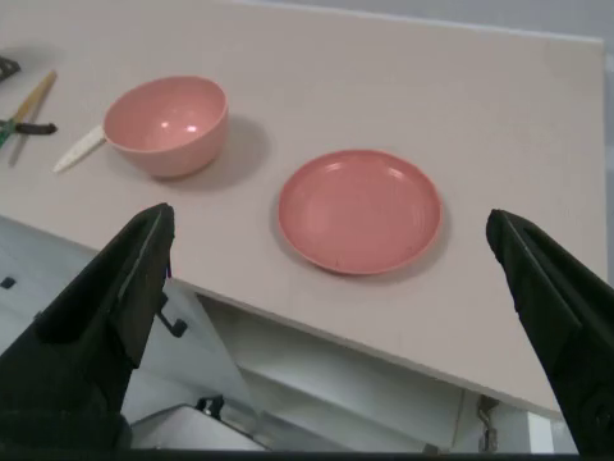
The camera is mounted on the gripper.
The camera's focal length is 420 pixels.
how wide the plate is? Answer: ~17.1 cm
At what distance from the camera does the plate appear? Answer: ~45.3 cm
